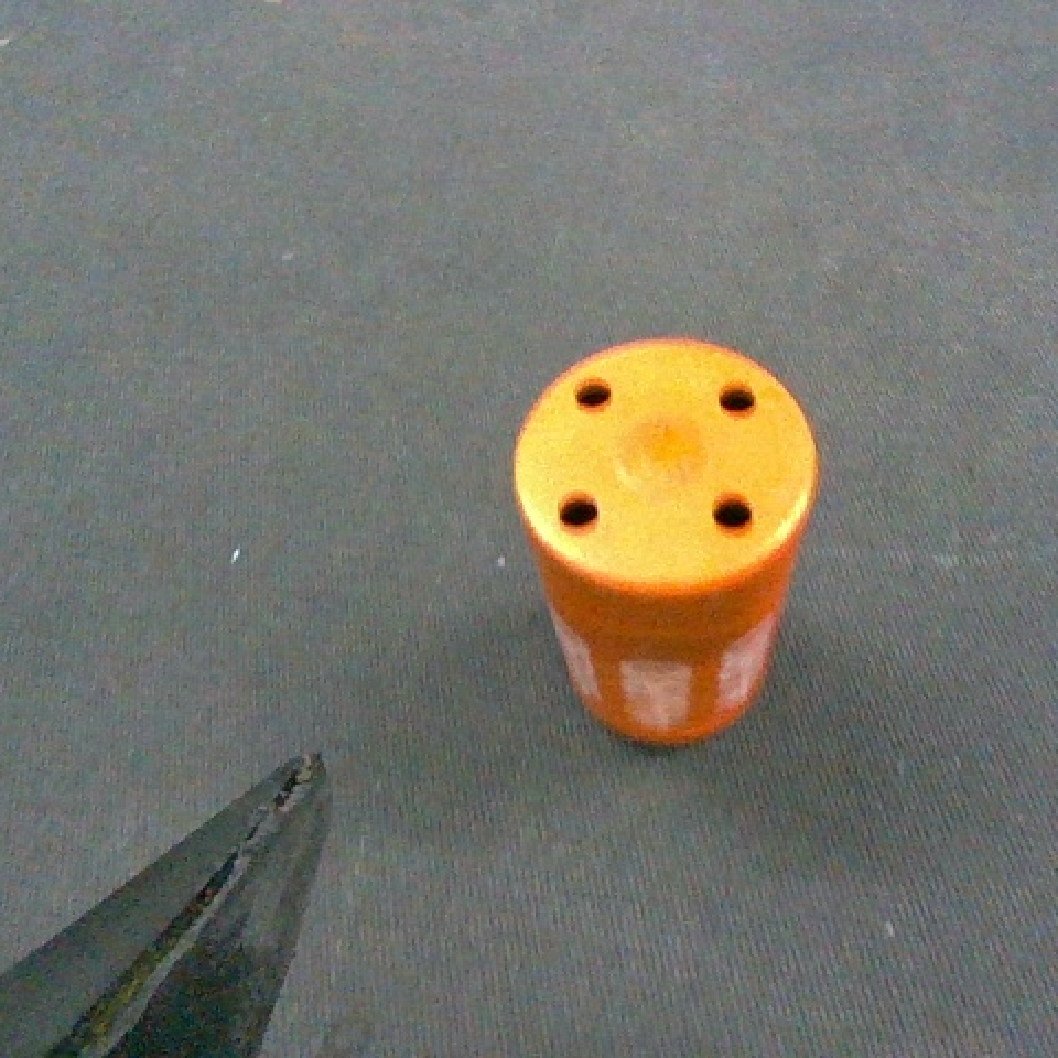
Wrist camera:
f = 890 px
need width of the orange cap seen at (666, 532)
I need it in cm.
Approximately 4.1 centimeters.
